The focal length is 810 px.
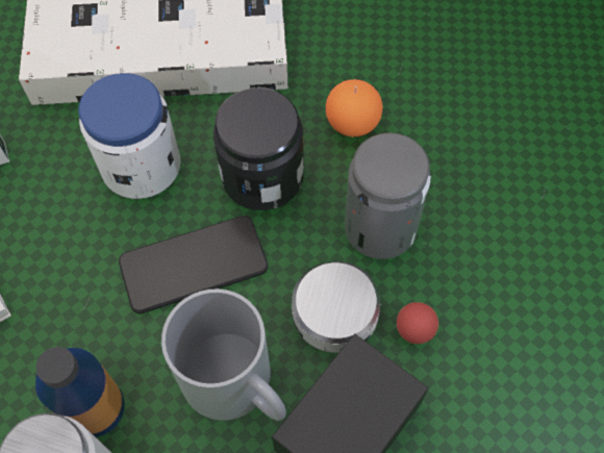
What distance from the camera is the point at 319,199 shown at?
86.5 centimetres

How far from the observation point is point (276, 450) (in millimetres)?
736

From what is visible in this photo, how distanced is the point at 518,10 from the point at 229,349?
1.776ft

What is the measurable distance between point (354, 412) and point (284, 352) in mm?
113

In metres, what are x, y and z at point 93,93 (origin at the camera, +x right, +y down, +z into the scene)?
(-0.203, -0.129, 0.789)

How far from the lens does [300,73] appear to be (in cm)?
94.1

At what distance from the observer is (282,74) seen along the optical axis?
2.972ft

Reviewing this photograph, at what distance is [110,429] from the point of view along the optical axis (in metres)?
0.753

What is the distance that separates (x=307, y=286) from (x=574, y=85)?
406 millimetres

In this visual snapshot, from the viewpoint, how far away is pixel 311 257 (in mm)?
834

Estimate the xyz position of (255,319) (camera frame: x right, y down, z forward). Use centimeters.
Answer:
(-4.0, 8.0, 70.2)

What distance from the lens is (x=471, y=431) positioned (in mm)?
752

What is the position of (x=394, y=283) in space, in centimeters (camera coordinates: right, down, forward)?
(9.3, 5.8, 82.0)

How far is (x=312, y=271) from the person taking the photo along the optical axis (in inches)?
31.06

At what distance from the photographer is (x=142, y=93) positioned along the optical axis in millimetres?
789
